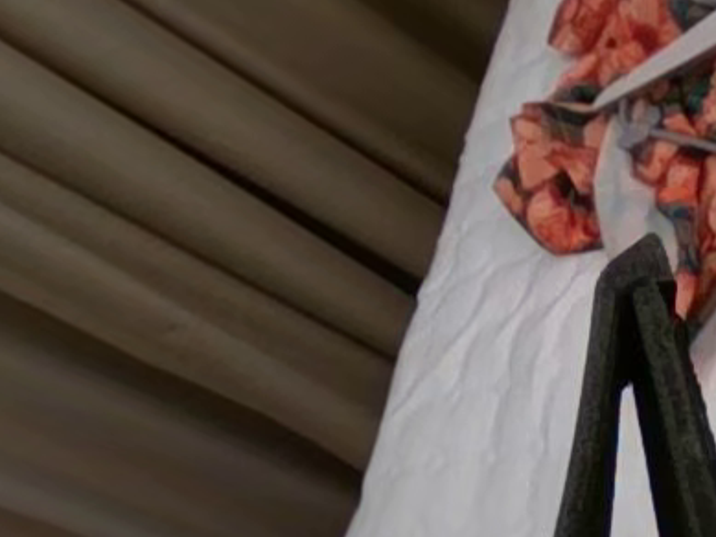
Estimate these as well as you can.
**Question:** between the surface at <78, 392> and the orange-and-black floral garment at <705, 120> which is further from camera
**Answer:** The surface at <78, 392> lies farther out.

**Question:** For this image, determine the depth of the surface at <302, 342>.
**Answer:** About 176.3 cm.

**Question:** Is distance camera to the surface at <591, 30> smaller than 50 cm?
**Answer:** no

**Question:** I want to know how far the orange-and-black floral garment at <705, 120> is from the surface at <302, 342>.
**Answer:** That's roughly 92.6 cm.

